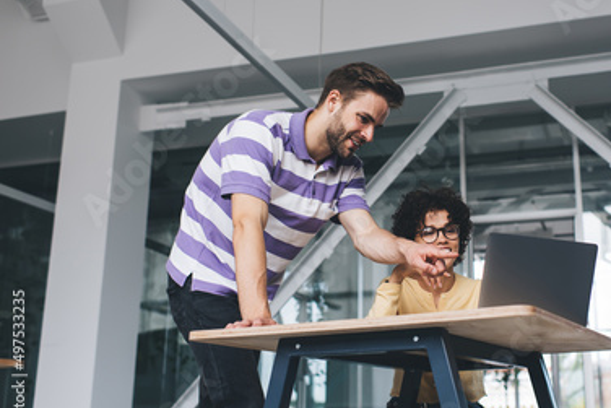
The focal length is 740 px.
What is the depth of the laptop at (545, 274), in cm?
162.9
